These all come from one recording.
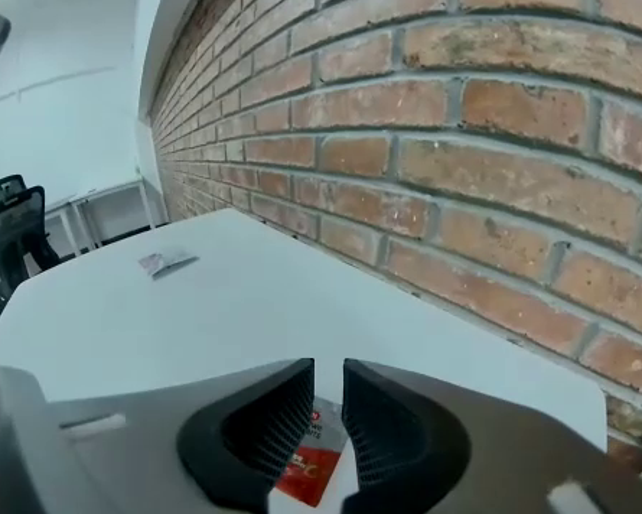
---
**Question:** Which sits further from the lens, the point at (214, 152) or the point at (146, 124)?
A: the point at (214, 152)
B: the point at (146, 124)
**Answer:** B

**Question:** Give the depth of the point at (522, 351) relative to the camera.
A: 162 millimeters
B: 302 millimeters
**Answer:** A

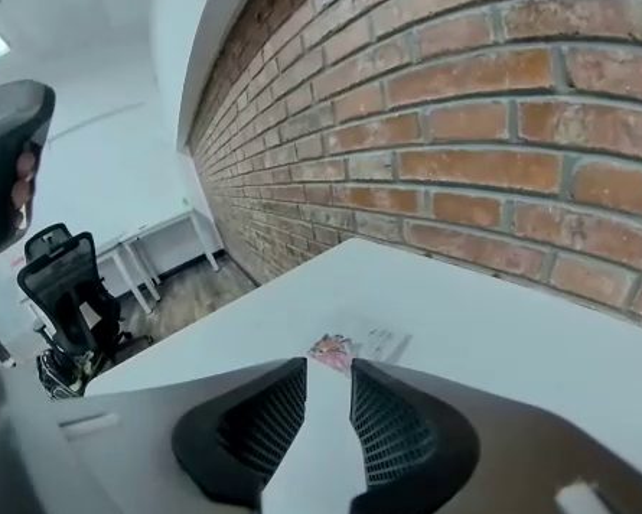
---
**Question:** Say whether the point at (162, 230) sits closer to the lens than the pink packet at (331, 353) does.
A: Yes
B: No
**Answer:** B

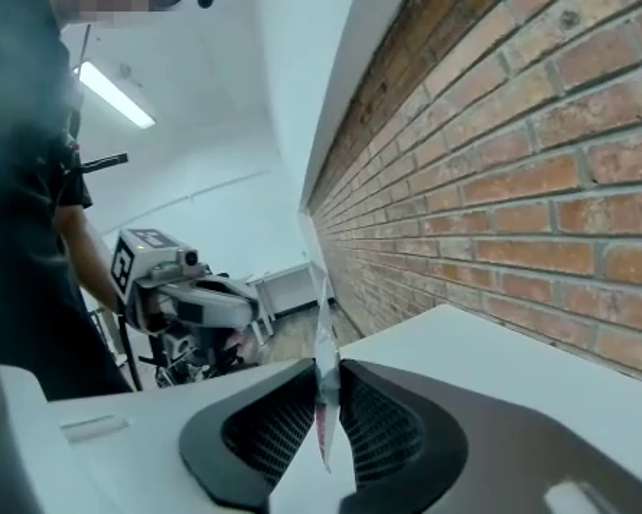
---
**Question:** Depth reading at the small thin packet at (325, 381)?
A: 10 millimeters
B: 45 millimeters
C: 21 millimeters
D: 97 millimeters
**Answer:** D

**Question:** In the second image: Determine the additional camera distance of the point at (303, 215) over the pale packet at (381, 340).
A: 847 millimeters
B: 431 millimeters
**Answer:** B

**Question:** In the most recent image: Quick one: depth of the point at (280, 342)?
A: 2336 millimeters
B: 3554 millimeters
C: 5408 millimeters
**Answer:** A

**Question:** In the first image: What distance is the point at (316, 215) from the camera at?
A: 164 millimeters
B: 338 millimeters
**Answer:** B

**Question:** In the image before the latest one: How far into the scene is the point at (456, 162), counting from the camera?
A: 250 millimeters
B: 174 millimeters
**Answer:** A

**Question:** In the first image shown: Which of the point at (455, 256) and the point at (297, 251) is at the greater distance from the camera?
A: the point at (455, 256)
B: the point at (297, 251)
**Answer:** B

